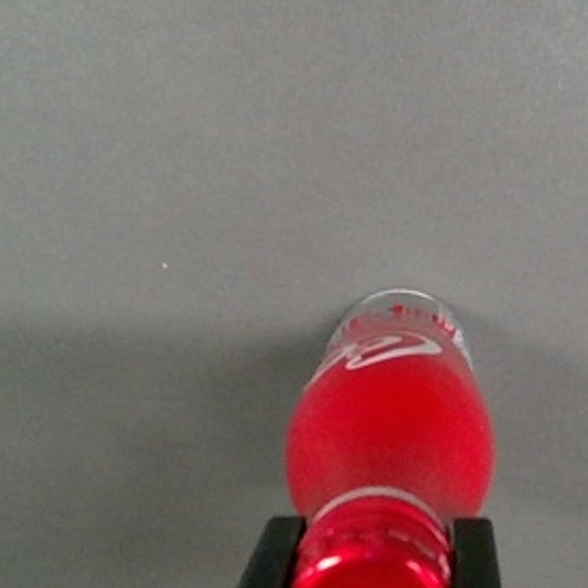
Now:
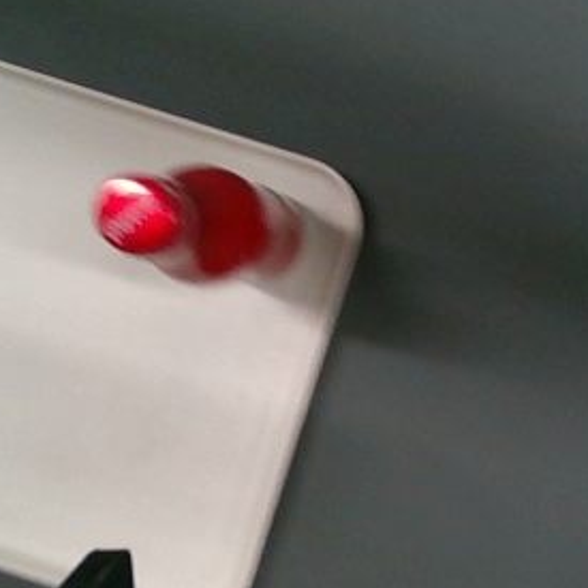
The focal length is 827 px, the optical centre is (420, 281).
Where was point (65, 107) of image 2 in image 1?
out of view
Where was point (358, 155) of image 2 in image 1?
out of view
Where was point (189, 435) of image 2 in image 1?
out of view
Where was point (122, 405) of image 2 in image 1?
out of view
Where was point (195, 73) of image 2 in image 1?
out of view
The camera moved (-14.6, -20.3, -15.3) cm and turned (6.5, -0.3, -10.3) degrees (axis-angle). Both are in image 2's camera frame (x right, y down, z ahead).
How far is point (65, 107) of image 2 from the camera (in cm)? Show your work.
In image 1: out of view, so can't triangulate
Depth by eye ≈ 46.3 cm
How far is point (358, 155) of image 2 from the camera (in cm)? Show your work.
In image 1: out of view, so can't triangulate
Depth by eye ≈ 46.4 cm
